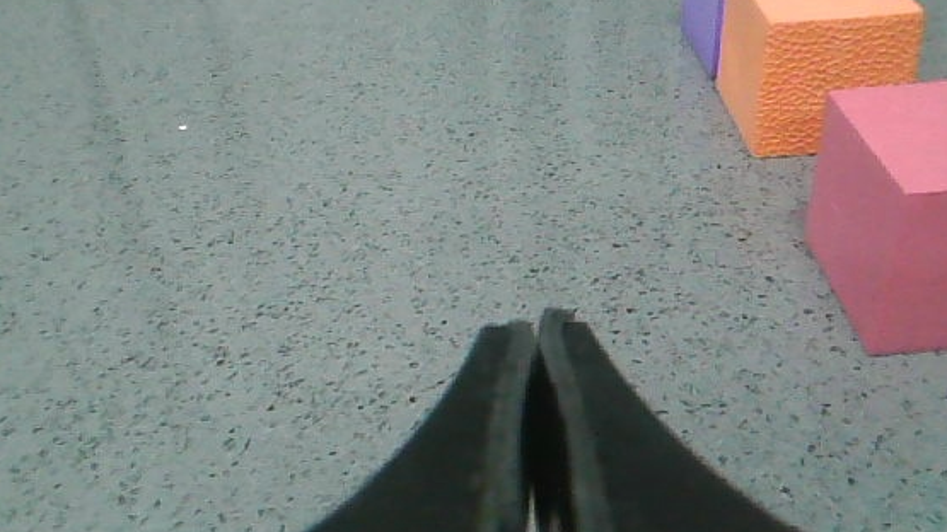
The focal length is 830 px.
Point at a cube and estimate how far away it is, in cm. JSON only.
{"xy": [942, 210], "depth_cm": 22.1}
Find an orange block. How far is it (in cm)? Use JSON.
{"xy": [821, 26], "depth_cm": 31.2}
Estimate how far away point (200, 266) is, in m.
0.305
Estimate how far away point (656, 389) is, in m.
0.244
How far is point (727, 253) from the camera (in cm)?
29.4
